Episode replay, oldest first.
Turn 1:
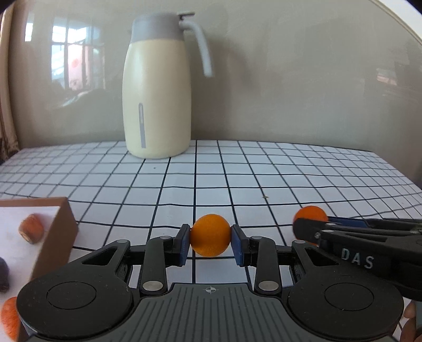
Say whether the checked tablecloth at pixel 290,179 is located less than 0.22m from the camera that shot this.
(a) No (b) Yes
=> (a)
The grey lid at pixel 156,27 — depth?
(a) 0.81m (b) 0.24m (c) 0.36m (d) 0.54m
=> (b)
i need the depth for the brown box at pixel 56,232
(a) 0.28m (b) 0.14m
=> (b)
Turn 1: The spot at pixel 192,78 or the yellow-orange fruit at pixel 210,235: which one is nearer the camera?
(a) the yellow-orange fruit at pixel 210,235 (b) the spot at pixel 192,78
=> (a)
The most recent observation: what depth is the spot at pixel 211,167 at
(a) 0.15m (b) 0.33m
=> (b)
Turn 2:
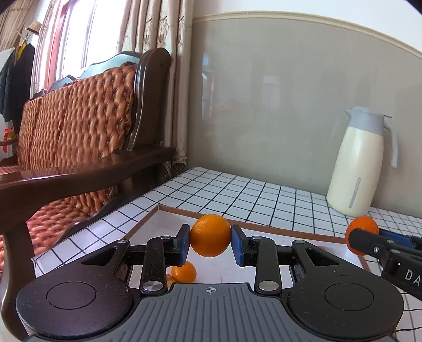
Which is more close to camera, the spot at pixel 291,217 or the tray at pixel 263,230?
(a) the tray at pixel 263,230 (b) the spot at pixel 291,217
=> (a)
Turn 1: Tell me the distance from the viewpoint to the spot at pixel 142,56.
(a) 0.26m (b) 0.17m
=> (a)
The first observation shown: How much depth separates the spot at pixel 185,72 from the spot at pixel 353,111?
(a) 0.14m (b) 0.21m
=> (a)
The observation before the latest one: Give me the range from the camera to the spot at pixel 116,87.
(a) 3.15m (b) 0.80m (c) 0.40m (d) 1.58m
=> (c)
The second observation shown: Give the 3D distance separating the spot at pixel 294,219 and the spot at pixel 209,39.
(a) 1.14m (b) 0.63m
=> (b)
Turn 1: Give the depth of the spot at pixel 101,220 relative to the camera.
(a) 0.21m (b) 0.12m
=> (a)
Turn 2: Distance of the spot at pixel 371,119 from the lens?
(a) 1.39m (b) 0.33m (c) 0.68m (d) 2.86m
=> (b)
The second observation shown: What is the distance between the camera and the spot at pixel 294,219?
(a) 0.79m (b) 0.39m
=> (b)
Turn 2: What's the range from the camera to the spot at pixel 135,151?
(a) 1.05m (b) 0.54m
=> (b)
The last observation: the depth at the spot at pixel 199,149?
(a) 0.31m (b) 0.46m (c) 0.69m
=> (c)
